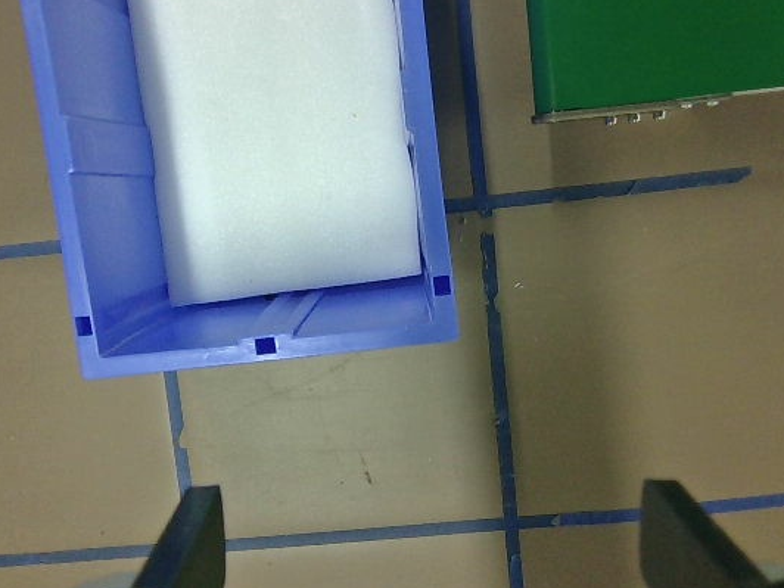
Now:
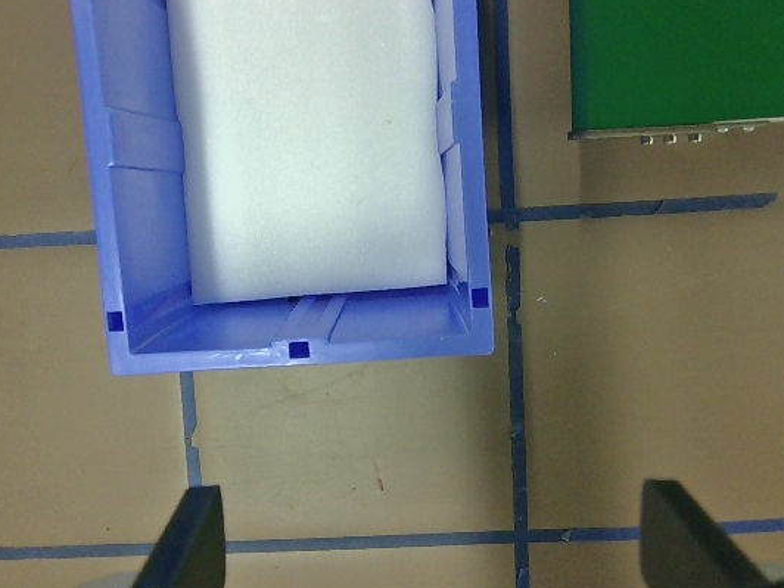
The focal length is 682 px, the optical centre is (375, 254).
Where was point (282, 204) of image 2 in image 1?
[252, 202]
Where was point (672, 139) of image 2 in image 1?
[636, 117]
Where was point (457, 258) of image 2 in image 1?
[423, 247]
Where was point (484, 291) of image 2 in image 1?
[445, 278]
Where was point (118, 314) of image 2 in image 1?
[86, 319]
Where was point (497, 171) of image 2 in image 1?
[467, 160]
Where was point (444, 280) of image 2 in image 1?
[418, 271]
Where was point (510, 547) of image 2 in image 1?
[501, 534]
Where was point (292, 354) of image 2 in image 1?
[259, 350]
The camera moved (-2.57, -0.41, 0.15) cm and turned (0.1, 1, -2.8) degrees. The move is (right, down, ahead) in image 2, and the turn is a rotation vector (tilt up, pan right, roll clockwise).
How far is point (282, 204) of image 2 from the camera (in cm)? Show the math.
In image 1: (252, 202)
Lens distortion: small
Without the rotation = (252, 202) rotated by (-0.1, -1, 2.8) degrees = (242, 197)
Parallax in x = 242 - 282 = -40 px
Pixels from centre = 242 - 375 = -133 px
Depth = (focal length * move right - pixels from centre * move ahead) / parallax = (682 * (-2.57) - (-133) * 0.15) / (-40) = (-1752.74 - (-19.95)) / (-40) = -1732.79 / (-40) = 43.3 cm
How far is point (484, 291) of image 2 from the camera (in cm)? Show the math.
In image 1: (445, 278)
Lens distortion: small
Without the rotation = (445, 278) rotated by (-0.1, -1, 2.8) degrees = (432, 282)
Parallax in x = 432 - 484 = -52 px
Pixels from centre = 432 - 375 = 57 px
Depth = (focal length * move right - pixels from centre * move ahead) / parallax = (682 * (-2.57) - 57 * 0.15) / (-52) = (-1752.74 - 8.55) / (-52) = -1761.29 / (-52) = 33.9 cm
